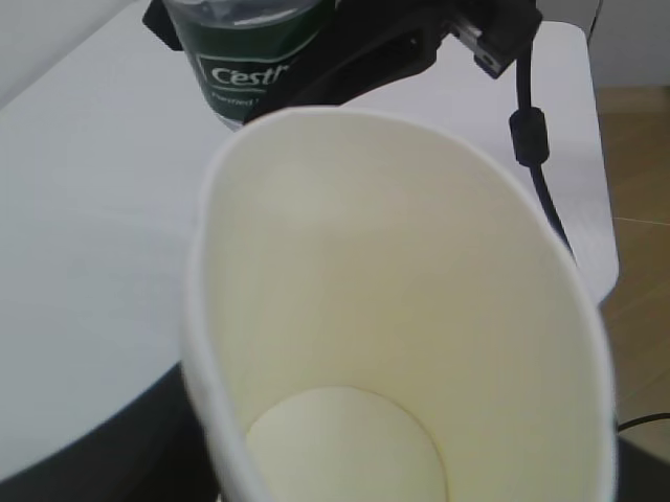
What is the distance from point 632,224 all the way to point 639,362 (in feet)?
1.482

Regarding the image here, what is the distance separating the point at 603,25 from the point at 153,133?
1.629 m

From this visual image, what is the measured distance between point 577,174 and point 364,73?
0.318m

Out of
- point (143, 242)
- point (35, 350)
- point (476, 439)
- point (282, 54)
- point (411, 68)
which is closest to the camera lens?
point (476, 439)

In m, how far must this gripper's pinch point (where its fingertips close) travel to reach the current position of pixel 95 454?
0.060

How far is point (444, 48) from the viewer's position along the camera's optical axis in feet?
1.993

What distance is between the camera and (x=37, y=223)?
1.417ft

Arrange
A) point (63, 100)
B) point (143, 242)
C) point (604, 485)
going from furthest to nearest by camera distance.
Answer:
point (63, 100), point (143, 242), point (604, 485)

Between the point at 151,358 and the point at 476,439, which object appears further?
the point at 151,358

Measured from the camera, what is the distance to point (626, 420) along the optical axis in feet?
3.481

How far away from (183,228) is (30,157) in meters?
0.196

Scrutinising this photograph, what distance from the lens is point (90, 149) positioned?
19.79 inches

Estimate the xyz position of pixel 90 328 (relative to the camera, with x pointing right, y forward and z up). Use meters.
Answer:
(-0.168, 0.356, -0.065)

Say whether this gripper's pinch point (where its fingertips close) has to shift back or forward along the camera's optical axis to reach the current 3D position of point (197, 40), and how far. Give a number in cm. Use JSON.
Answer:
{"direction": "forward", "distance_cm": 4.2}

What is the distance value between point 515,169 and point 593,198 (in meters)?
0.066

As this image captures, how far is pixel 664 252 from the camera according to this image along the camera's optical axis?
136.3 cm

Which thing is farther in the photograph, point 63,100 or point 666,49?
point 666,49

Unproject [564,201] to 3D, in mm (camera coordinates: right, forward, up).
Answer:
(188, 425, 27)

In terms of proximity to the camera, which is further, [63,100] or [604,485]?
[63,100]

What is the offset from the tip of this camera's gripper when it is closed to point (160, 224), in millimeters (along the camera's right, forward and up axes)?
(-146, 306, 40)

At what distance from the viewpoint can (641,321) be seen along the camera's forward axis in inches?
48.08

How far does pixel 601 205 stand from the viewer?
420 mm

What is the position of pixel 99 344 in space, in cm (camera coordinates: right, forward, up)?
(-15.7, 34.7, -7.4)

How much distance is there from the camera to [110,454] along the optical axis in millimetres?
72

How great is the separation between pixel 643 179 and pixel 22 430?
169.6cm

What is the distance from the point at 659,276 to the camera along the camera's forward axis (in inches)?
51.61

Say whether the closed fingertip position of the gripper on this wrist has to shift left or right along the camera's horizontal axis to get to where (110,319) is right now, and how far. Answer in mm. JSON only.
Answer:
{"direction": "left", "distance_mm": 159}
